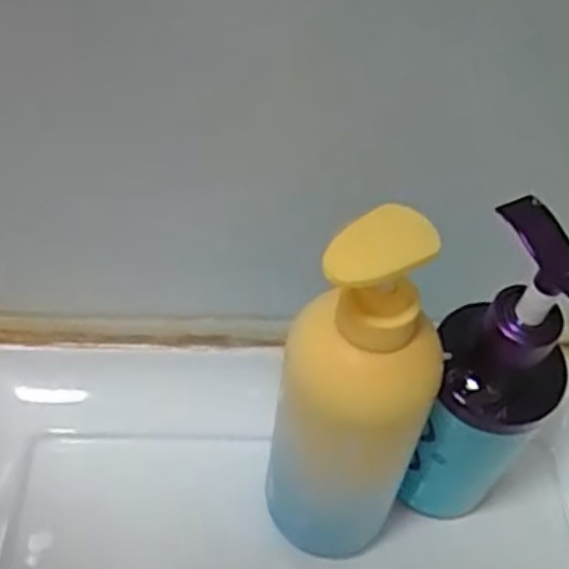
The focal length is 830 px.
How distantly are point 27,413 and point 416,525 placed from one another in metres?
0.252

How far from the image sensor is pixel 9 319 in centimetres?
53.1

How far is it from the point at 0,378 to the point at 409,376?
0.272m

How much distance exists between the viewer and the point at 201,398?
21.45 inches

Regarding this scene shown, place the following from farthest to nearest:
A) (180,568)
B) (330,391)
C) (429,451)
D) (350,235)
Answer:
(180,568) > (429,451) > (330,391) > (350,235)

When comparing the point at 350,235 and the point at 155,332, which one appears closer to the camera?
the point at 350,235

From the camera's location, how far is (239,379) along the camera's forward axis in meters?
0.549

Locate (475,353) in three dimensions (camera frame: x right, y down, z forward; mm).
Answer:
(95, 34, 413)

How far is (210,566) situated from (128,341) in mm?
150

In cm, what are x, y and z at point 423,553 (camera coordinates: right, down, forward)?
(8.6, 16.5, 51.5)

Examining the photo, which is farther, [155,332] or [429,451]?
[155,332]

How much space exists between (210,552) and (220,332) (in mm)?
137

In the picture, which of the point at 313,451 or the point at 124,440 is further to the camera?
the point at 124,440

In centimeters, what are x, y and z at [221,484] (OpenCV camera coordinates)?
(-4.0, 12.7, 53.7)

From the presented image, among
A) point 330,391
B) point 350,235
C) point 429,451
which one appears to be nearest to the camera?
point 350,235

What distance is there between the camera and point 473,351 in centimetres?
41.3

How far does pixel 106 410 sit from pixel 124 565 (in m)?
0.095

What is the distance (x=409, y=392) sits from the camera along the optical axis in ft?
1.280

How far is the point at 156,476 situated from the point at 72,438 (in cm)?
5.8

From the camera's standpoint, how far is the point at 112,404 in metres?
0.537

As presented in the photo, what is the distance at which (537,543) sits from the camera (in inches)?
19.74

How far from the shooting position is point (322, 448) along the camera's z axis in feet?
1.352

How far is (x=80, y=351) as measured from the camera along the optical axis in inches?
21.38
